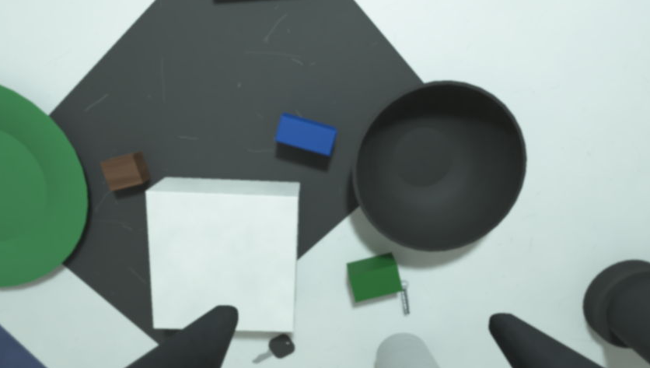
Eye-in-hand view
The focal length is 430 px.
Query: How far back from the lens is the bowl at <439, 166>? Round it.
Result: 39 cm.
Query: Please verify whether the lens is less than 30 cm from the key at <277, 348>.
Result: No
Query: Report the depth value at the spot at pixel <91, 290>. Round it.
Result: Maybe 42 cm.
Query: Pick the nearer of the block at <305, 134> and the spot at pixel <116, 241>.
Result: That would be the block at <305, 134>.
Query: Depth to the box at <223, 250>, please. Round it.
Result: 36 cm.
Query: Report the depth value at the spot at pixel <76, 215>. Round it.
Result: Depth: 39 cm.
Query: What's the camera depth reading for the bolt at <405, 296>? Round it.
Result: The bolt at <405, 296> sits about 42 cm away.
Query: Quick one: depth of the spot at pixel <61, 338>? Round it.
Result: The spot at pixel <61, 338> sits about 43 cm away.
